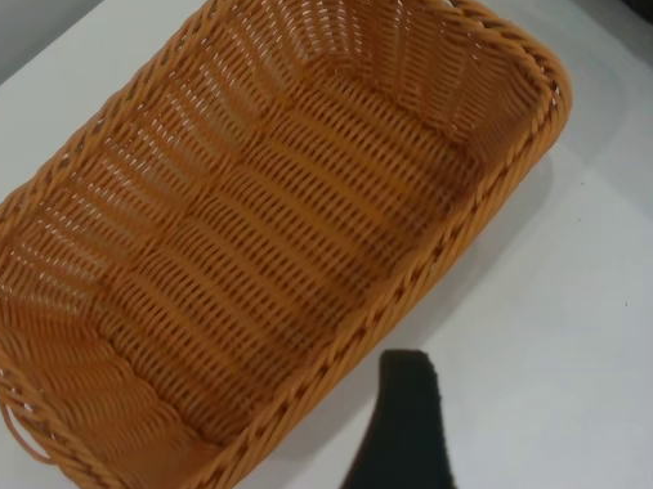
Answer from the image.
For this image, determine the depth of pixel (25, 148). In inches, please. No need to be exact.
24 inches.
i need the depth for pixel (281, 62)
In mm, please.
554 millimeters.
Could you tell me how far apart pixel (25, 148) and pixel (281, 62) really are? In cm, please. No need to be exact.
22 centimeters.
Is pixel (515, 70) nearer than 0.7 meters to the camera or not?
Yes.
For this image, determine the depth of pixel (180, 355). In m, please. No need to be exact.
0.52 meters.
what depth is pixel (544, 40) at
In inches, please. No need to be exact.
21 inches.
